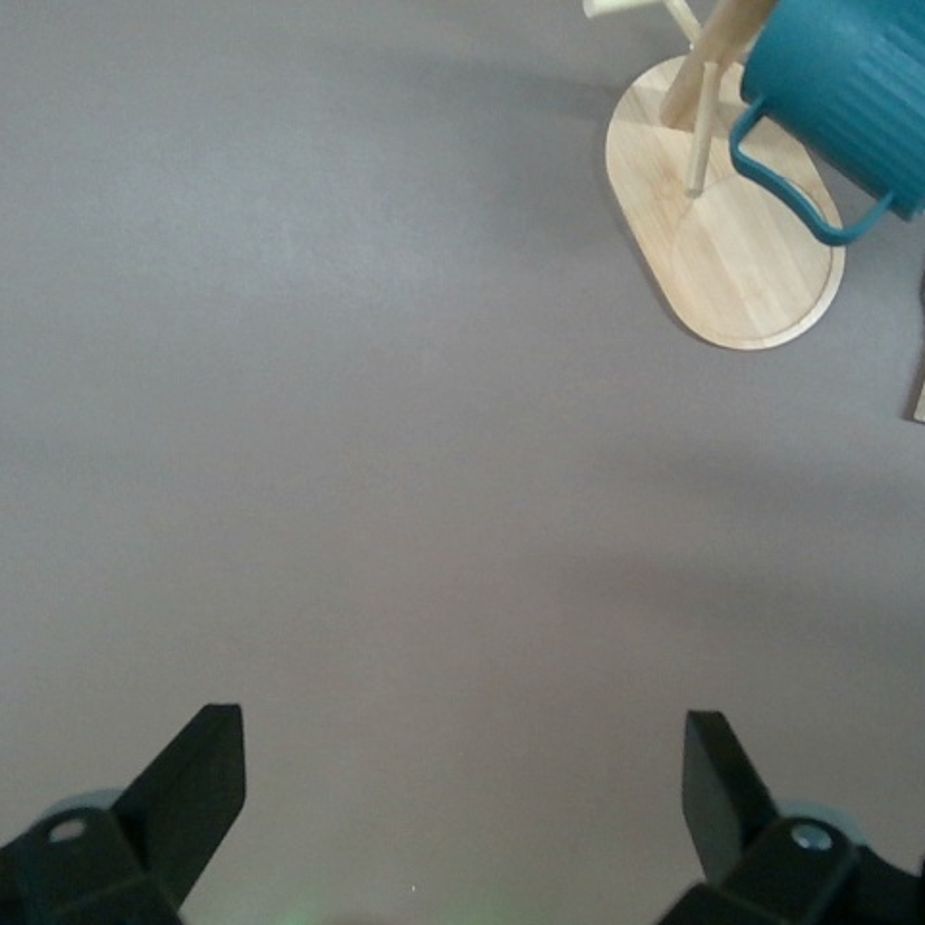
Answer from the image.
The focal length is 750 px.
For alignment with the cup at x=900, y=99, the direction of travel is right.
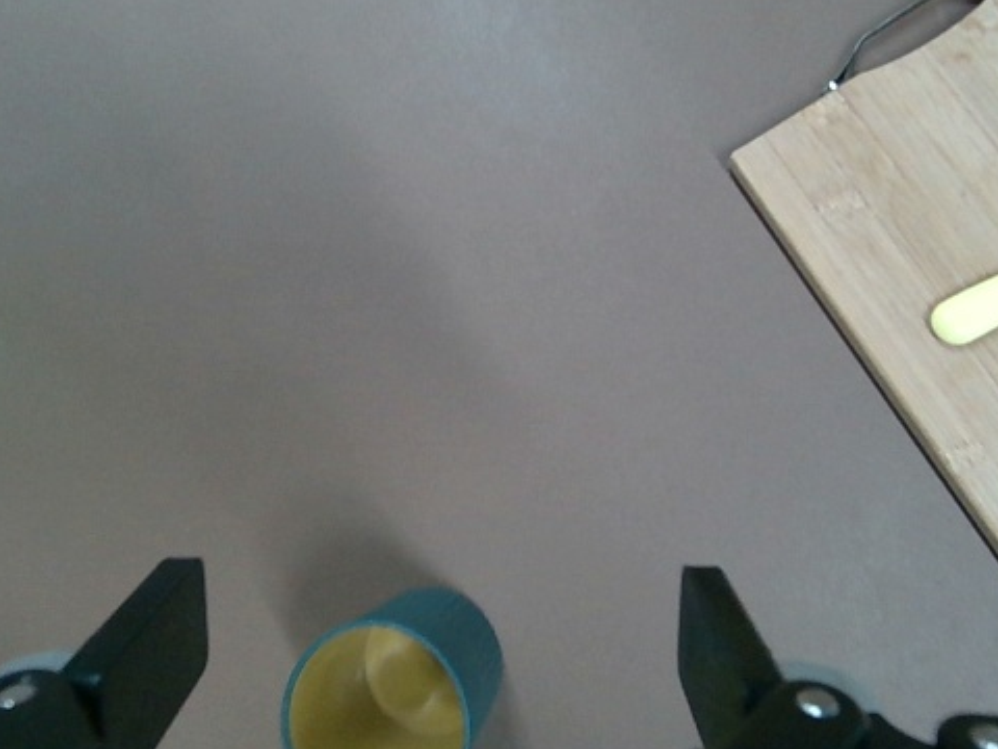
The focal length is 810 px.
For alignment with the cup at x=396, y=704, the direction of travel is left.
